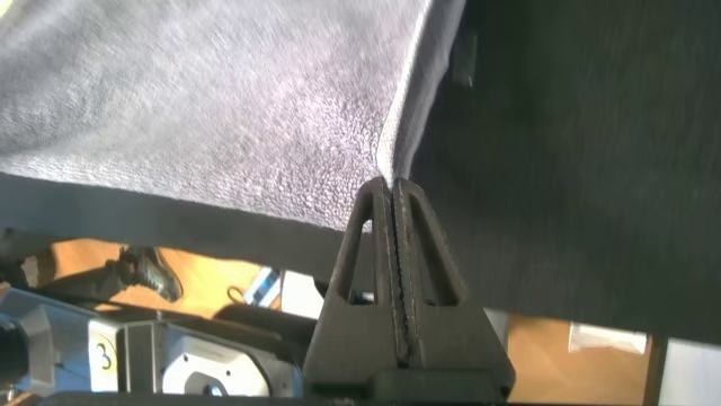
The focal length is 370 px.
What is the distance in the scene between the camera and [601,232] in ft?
0.718

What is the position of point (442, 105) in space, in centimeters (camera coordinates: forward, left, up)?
(23.9, -5.5, 6.6)

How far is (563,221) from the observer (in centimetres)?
22.6

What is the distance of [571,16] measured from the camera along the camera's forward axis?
7.86 inches

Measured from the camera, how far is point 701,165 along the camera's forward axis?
7.62 inches

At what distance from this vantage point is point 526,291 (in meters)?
0.244

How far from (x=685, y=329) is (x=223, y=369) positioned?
38.9 cm

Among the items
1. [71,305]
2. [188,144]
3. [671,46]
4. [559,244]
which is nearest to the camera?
[671,46]

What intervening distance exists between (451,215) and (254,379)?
26.5 cm

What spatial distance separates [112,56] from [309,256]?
0.758 ft

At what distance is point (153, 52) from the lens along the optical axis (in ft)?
0.949

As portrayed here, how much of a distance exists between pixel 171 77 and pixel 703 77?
338 millimetres

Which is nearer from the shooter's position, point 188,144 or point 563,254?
point 563,254

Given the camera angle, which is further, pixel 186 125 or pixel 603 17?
pixel 186 125

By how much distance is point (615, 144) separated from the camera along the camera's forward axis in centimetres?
20.7

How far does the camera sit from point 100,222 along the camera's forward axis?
0.435m

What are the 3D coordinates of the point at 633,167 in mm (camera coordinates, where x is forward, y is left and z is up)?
(206, -157, 22)

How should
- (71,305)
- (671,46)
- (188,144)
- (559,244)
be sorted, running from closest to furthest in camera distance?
1. (671,46)
2. (559,244)
3. (188,144)
4. (71,305)

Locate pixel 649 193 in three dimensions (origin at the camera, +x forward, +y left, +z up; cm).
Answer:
(20.5, -16.6, 0.8)

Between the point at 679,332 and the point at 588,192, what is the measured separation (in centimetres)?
9.8

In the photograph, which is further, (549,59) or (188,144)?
(188,144)

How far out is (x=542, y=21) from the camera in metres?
0.205

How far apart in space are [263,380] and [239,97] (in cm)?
27.2
